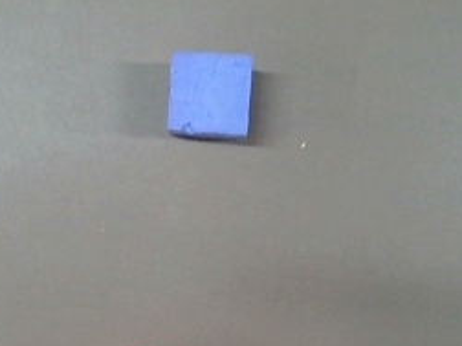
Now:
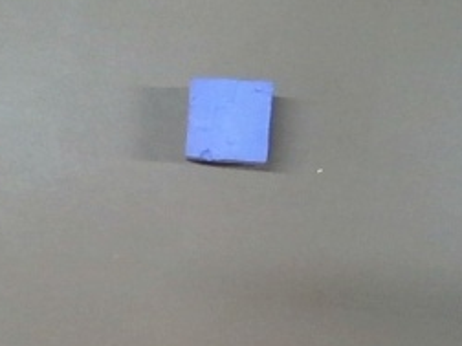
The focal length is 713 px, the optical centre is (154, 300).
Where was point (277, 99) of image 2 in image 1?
[258, 73]
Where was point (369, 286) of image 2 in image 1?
[353, 259]
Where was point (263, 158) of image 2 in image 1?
[243, 131]
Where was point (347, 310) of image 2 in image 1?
[331, 283]
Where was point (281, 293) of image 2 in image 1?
[265, 267]
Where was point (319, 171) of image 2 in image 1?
[303, 145]
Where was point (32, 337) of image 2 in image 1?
[20, 311]
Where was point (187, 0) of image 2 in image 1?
out of view
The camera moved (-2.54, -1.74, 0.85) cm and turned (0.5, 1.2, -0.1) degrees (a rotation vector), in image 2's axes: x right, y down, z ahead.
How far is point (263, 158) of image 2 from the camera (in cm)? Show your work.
Match in image 1: (243, 131)
Lens distortion: small
With the camera's turn undone = (243, 131) rotated by (-0.5, -1.2, 0.1) degrees = (228, 138)
Parallax in x = 228 - 263 = -35 px
Pixels from centre = 228 - 154 = 74 px
Depth = (focal length × move right - pixels from centre × move ahead) / parallax = (713 × (-2.54) - 74 × 0.85) / (-35) = (-1811.02 - 62.9) / (-35) = -1873.92 / (-35) = 53.5 cm
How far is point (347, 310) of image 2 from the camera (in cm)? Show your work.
Match in image 1: (331, 283)
Lens distortion: small
With the camera's turn undone = (331, 283) rotated by (-0.5, -1.2, 0.1) degrees = (315, 290)
Parallax in x = 315 - 347 = -32 px
Pixels from centre = 315 - 154 = 161 px
Depth = (focal length × move right - pixels from centre × move ahead) / parallax = (713 × (-2.54) - 161 × 0.85) / (-32) = (-1811.02 - 136.85) / (-32) = -1947.87 / (-32) = 60.9 cm
